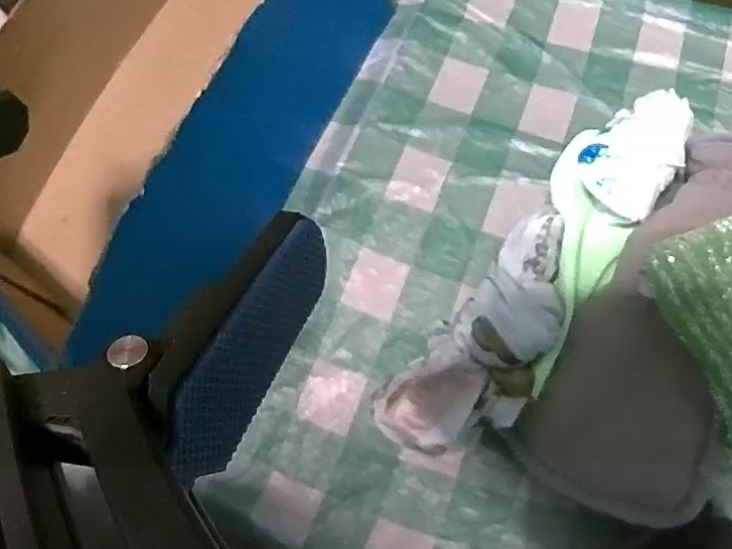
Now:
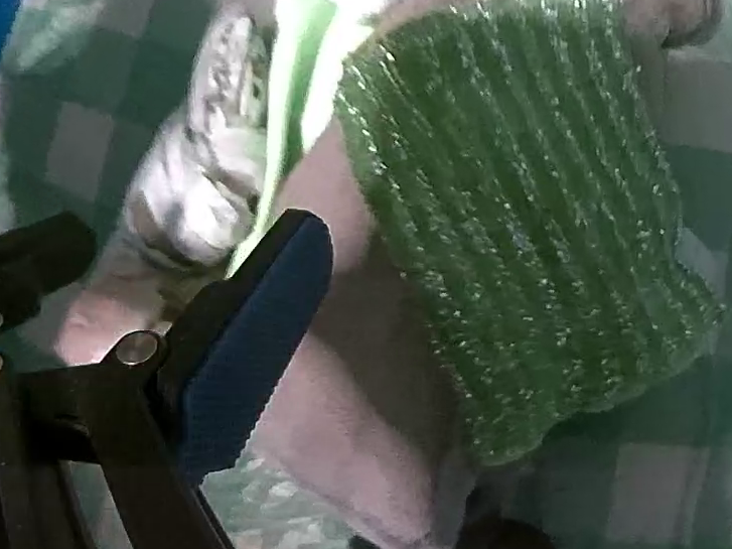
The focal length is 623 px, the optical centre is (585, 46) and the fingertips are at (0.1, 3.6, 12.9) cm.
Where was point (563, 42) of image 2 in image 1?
out of view
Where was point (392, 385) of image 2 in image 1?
[668, 420]
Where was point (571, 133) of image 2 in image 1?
out of view
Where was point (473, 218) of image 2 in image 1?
[728, 326]
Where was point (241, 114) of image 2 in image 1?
[545, 272]
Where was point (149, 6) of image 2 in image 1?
[437, 191]
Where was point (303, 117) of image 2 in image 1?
[580, 275]
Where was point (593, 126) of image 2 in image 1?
out of view
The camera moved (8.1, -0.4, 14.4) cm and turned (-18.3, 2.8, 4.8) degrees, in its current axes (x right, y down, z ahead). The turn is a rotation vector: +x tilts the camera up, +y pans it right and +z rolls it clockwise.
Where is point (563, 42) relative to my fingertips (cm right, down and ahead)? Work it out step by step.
Same point in image 1: out of view, so can't triangulate
Depth ≈ 15.0 cm
Right of the camera = (x - centre x) * depth / focal length = (563 - 585) * 15.0 / 623 = -0.5 cm
Down from the camera = (y - centre y) * depth / focal length = (42 - 46) * 15.0 / 623 = -0.1 cm
Offset = (right, down, depth) - fingertips = (-0.5, -0.1, 15.0) - (0.1, 3.6, 12.9) = (-0.6, -3.7, 2.1) cm
If I closed now, would that point be between the fingertips? no
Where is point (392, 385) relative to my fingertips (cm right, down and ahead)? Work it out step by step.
Same point in image 1: (668, 420)
Lens distortion: too large to triangulate
Depth ≈ 13.1 cm
Right of the camera ≈ -4.7 cm
Down from the camera ≈ 8.3 cm
Offset = (right, down, depth) - fingertips = (-4.7, 8.3, 13.1) - (0.1, 3.6, 12.9) = (-4.8, 4.7, 0.2) cm
If I closed now, would that point be between the fingertips? no
